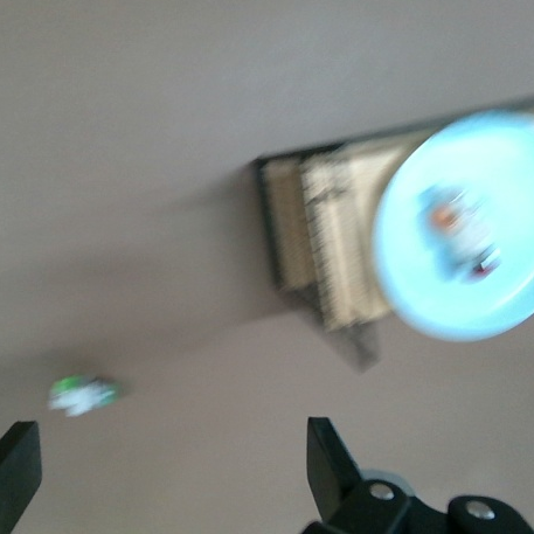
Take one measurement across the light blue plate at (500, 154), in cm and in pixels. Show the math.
Real size ≈ 19.1 cm
Opposite edges: (473, 116), (473, 339)
Apparent size = 339 - 116 = 223 px
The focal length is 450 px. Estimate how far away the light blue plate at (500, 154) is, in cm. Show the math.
Depth = focal length * real size / apparent size = 450 * 19.1 / 223 = 38.5 cm
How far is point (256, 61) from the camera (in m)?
0.50
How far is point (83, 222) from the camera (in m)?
0.52
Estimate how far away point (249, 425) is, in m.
0.59
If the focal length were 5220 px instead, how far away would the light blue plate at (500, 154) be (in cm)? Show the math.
Depth = focal length * real size / apparent size = 5220 * 19.1 / 223 = 447.1 cm
